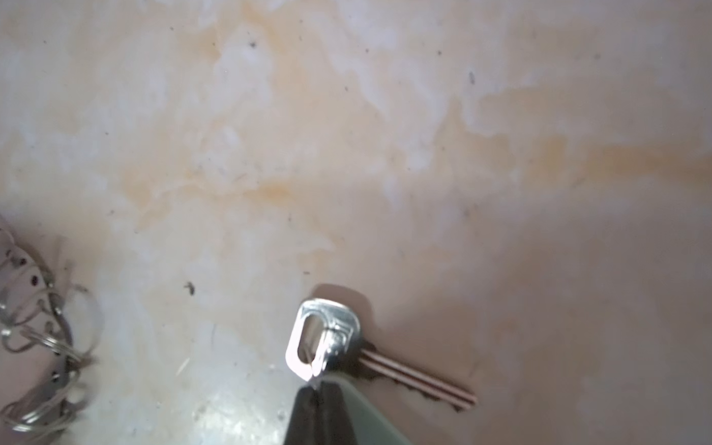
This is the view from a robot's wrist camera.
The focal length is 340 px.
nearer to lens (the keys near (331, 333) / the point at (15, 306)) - the keys near (331, 333)
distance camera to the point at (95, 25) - 130 millimetres
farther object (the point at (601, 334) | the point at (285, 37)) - the point at (285, 37)
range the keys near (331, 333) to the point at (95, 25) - 150 millimetres
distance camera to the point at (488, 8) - 100 millimetres
